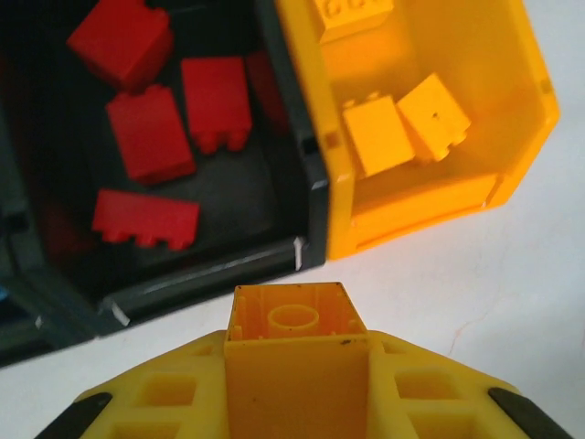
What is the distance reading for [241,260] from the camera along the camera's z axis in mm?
175

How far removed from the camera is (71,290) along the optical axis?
14.2cm

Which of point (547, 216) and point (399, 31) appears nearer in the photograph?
point (399, 31)

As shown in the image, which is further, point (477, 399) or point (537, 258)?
point (537, 258)

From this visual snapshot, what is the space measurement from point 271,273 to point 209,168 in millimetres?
75

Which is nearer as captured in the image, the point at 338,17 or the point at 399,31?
the point at 338,17

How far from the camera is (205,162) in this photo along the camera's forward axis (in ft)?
0.70

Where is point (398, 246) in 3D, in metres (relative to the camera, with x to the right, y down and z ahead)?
(0.069, 0.018, 0.238)

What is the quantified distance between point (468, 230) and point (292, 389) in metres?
0.22

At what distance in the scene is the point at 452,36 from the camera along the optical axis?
0.684 feet

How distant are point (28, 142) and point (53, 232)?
3.7cm

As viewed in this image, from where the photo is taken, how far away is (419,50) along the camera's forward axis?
23.5 centimetres

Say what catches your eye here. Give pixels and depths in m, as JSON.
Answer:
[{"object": "yellow bin", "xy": [512, 82], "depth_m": 0.182}, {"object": "yellow-orange brick", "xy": [292, 315], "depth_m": 0.086}, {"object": "black bin", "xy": [220, 275], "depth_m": 0.176}]

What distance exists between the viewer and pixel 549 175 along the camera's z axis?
0.26 meters

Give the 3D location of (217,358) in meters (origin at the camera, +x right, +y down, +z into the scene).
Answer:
(-0.016, 0.030, 0.077)

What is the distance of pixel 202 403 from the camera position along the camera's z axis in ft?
0.20

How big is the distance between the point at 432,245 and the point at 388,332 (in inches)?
2.56

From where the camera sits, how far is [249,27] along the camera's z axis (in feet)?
0.54
